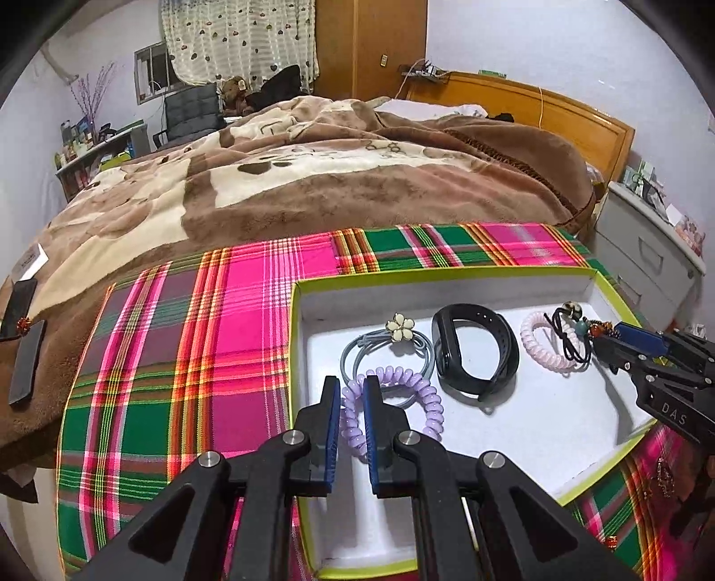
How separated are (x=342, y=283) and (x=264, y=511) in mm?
134

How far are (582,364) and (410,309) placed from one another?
14.8cm

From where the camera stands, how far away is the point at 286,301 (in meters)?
0.194

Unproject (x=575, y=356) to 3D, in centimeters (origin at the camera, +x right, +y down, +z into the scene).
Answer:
(15.8, 3.1, 14.7)

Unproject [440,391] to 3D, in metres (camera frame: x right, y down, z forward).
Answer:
(0.049, 0.045, 0.147)

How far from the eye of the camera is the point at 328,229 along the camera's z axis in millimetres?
386

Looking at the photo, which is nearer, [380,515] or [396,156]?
[380,515]

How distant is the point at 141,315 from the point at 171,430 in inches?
4.50

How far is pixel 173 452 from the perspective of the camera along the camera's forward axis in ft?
0.373

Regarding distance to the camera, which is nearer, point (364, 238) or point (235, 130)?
point (364, 238)

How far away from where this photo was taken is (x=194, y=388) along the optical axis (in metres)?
0.144

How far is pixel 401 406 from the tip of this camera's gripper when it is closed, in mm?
31

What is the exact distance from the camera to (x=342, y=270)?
0.219 meters

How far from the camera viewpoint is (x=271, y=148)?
0.709 metres

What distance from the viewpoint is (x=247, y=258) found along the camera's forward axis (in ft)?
0.754

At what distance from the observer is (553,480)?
0.103 m

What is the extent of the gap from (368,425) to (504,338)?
115 mm

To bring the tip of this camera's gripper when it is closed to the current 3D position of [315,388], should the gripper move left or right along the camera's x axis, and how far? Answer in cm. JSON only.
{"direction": "left", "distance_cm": 2.1}

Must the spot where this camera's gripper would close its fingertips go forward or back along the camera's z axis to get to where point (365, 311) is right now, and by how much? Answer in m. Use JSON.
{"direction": "forward", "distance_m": 0.048}

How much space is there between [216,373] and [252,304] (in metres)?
0.061

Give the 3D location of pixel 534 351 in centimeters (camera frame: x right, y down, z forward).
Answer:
(12.5, 2.7, 16.0)

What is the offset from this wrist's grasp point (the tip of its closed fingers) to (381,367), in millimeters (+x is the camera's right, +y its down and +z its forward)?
(15, -5, 16)

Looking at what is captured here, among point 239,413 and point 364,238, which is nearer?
point 239,413

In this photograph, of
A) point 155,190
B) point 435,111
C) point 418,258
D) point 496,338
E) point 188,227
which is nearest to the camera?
point 496,338

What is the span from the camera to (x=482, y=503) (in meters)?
0.055

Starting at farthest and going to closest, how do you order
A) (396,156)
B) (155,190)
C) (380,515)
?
(396,156) > (155,190) > (380,515)

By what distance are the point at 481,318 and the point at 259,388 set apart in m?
0.148
